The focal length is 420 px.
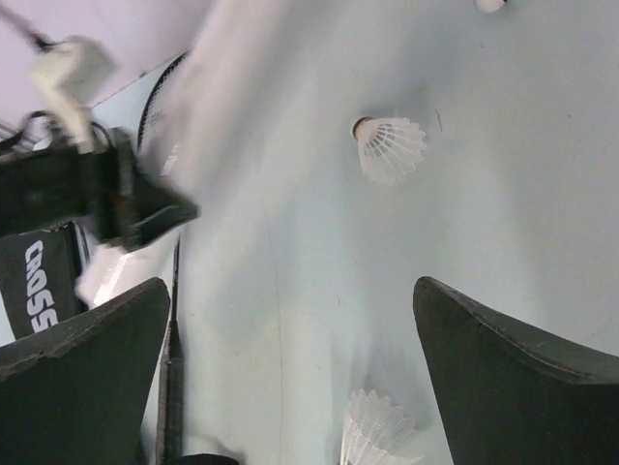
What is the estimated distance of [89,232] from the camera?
32.2cm

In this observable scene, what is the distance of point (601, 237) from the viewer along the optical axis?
0.299 metres

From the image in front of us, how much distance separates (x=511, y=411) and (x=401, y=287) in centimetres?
28.0

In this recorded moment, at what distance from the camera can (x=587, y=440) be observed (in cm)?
6.3

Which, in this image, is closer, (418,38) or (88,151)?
(88,151)

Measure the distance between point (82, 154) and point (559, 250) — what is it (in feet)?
1.157

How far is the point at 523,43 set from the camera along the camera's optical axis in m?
0.379

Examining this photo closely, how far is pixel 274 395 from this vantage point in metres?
0.388

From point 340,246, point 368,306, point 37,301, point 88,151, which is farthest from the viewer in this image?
point 37,301

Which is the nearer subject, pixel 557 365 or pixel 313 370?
pixel 557 365

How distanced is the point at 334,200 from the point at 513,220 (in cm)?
16.7

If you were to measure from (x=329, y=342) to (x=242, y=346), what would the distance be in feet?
0.330

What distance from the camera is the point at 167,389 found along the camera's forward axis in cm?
43.6

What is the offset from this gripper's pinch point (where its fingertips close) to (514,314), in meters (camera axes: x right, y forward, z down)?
(0.157, 0.162, 0.042)

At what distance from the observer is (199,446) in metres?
0.410

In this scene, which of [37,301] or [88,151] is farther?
[37,301]

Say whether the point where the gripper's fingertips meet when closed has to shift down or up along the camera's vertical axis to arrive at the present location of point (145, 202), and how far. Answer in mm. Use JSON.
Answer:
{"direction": "up", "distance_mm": 42}

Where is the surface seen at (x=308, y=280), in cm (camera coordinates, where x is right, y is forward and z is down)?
(-0.2, 41.2, 4.7)

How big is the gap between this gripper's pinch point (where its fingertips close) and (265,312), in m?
0.286

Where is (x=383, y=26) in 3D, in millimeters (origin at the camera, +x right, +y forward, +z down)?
(83, 475, -234)

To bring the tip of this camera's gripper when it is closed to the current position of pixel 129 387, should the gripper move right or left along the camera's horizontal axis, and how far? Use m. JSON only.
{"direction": "left", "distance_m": 0.042}

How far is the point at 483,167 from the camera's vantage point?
1.181 ft

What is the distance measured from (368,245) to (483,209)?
10.2 cm

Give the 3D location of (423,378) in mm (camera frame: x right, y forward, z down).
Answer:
(88, 328, 114)

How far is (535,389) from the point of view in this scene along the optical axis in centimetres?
7.5

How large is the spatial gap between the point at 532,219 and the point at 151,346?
0.299 meters

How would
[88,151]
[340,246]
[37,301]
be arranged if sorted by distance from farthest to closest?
[37,301], [340,246], [88,151]
